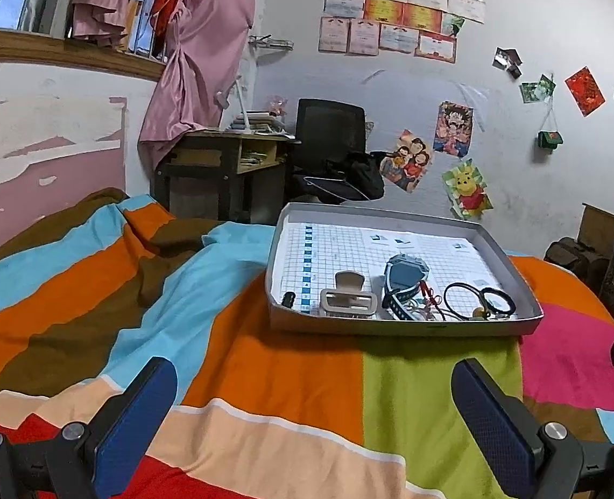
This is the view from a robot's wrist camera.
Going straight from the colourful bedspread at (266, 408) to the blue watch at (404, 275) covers 23.2 centimetres.
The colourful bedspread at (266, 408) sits 27.8 centimetres from the camera.
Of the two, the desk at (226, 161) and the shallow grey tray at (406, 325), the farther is the desk.
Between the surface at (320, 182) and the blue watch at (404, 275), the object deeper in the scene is the surface at (320, 182).
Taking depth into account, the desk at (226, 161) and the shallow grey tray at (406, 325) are 98.5 centimetres apart.
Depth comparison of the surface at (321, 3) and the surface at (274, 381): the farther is the surface at (321, 3).
